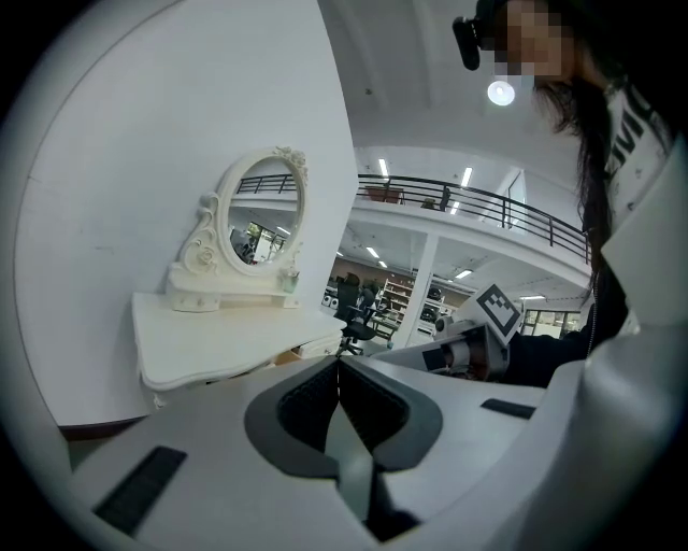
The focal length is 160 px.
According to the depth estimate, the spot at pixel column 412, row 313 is 286 cm from the camera.
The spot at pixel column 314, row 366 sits 9 cm from the camera.
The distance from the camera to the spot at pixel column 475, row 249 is 274 cm.
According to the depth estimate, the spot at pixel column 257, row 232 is 76 cm from the camera.
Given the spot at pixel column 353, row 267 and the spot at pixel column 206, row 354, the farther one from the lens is the spot at pixel column 353, row 267.
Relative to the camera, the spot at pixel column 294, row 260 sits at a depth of 100 cm.
